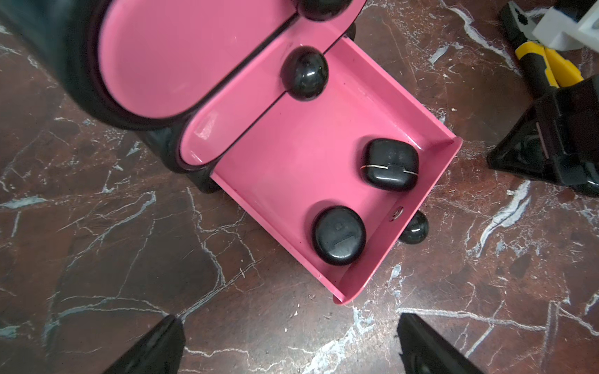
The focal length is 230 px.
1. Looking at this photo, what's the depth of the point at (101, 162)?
It's about 219 mm away.
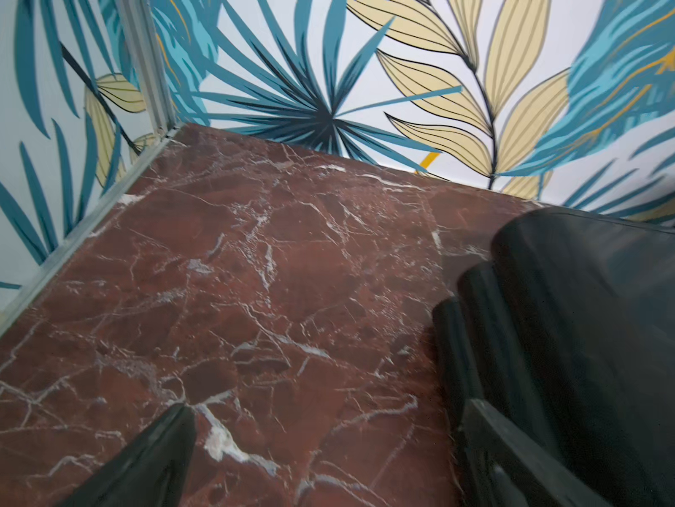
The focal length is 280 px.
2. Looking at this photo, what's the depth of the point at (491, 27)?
It's about 424 mm away.
